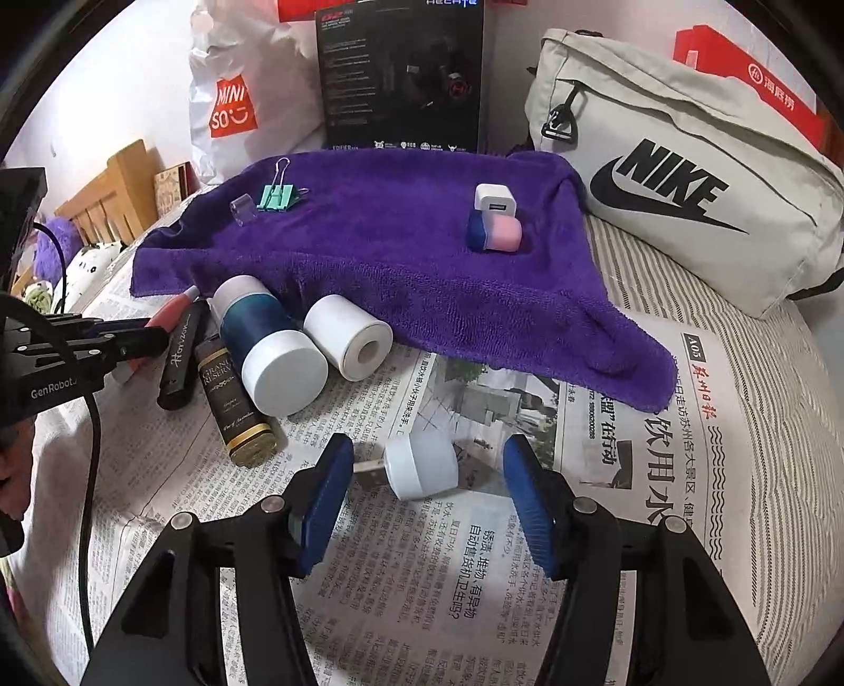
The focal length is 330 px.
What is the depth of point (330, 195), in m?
0.276
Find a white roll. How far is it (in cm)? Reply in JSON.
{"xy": [356, 341], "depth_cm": 12.8}
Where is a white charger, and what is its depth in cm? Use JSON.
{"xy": [496, 198], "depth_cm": 21.0}
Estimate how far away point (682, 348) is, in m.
0.148
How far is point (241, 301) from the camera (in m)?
0.133
